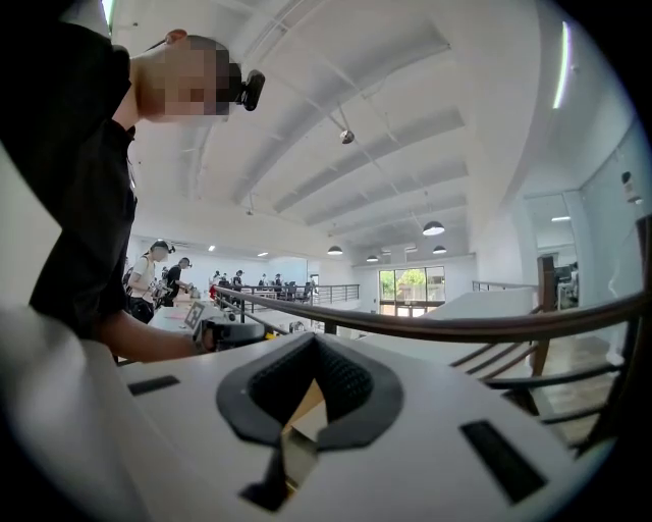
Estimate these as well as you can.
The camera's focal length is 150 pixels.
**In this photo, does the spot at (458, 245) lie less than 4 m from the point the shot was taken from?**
no

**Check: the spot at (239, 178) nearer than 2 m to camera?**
no

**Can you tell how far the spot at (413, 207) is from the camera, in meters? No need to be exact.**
4.5 m

